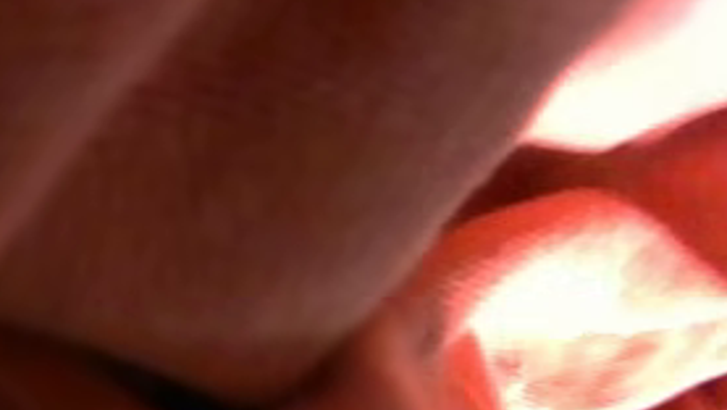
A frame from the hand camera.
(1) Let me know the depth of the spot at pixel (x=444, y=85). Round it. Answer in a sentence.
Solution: The spot at pixel (x=444, y=85) sits about 3 in away.
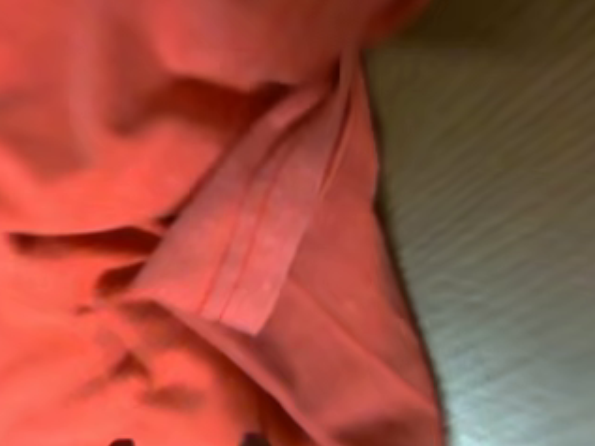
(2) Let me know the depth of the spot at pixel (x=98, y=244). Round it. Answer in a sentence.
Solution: The spot at pixel (x=98, y=244) sits about 8 in away.
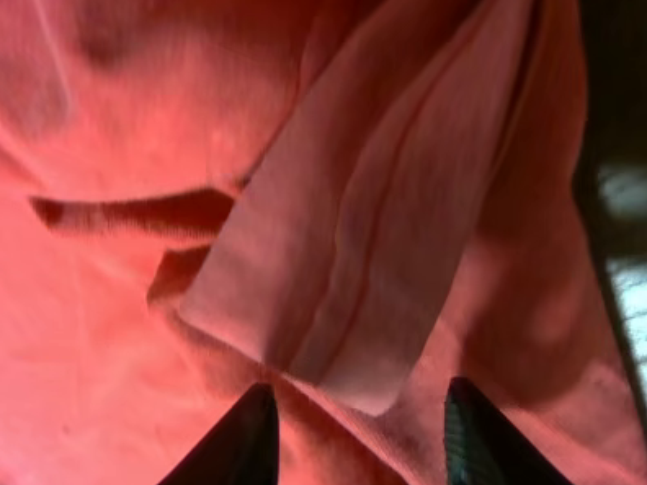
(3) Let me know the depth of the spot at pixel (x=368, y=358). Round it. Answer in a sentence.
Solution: The spot at pixel (x=368, y=358) sits about 4 in away.
